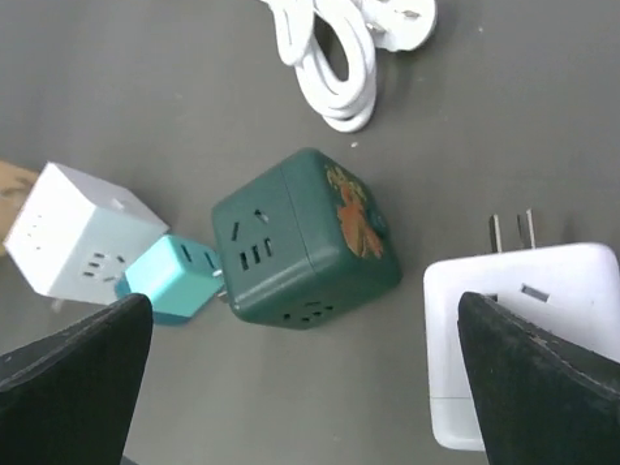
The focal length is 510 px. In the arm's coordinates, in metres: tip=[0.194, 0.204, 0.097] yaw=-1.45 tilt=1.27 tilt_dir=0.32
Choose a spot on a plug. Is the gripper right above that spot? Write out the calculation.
Plug: at (397, 5)
Going straight down, the gripper lands at: (417, 339)
Gap right in the picture: about 0.015 m, after correcting for the viewing angle (in raw pixels, the point is left of the landing spot)
Gap up in the picture: about 0.147 m
Picture right, in the arm's axes = (cos(yaw), sin(yaw)) = (cos(-1.45), sin(-1.45)) = (0.121, -0.993)
Picture up, in the arm's axes = (-sin(yaw), cos(yaw)) = (0.993, 0.121)
Move = gap right * picture right + gap up * picture up = 0.015 * (0.121, -0.993) + 0.147 * (0.993, 0.121) = (0.148, 0.003) m
Goal = tip + move = (0.194, 0.204) + (0.148, 0.003) = (0.342, 0.207) m
Length of the move = sqrt(0.148^2 + 0.003^2) = 0.148 m
Lined up (within 0.02 m)? 0.148 >= 0.02, so no
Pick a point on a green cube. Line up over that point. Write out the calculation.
Green cube: at (305, 249)
Going straight down, the gripper lands at: (417, 339)
Gap right in the picture: about -0.021 m
Gap up in the picture: about 0.029 m
Picture right, in the arm's axes = (cos(yaw), sin(yaw)) = (cos(-1.45), sin(-1.45)) = (0.121, -0.993)
Picture up, in the arm's axes = (-sin(yaw), cos(yaw)) = (0.993, 0.121)
Move = gap right * picture right + gap up * picture up = -0.021 * (0.121, -0.993) + 0.029 * (0.993, 0.121) = (0.026, 0.024) m
Goal = tip + move = (0.194, 0.204) + (0.026, 0.024) = (0.220, 0.228) m
Length of the move = sqrt(0.026^2 + 0.024^2) = 0.035 m
Lined up before the move (within 0.02 m)? 0.035 >= 0.02, so no
